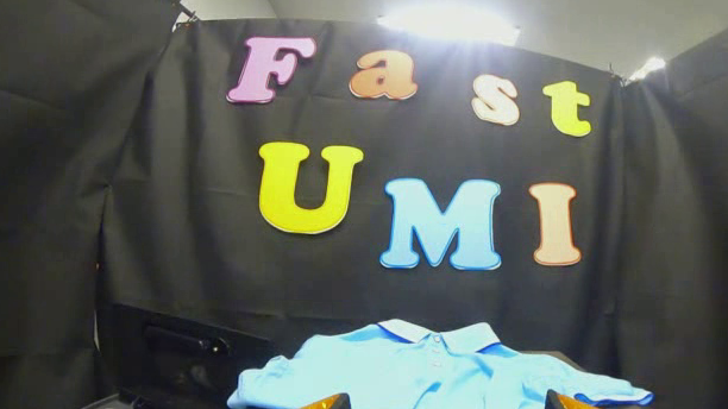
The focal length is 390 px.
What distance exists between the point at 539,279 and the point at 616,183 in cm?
50.0

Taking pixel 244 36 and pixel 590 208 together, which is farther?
pixel 244 36

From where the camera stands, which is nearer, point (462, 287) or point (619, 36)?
point (462, 287)

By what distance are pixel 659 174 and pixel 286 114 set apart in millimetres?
1245

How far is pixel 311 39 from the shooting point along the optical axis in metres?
1.333

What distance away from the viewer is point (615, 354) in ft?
3.102

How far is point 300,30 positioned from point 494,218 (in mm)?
1062

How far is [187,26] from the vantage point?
4.298 ft

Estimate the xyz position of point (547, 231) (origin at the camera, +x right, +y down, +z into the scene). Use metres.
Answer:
(0.566, 0.088, 1.110)

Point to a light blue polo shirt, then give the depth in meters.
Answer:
[437,381], 0.342 meters

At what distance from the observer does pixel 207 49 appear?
1274mm

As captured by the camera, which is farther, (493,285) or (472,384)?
(493,285)

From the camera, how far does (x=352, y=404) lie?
29.9cm

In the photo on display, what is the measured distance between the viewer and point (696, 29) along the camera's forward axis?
1820 millimetres

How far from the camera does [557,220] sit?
1.120m

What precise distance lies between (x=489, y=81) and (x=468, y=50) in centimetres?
18.9

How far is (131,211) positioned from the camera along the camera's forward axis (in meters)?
1.052

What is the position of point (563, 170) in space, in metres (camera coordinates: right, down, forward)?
(0.658, -0.146, 1.185)
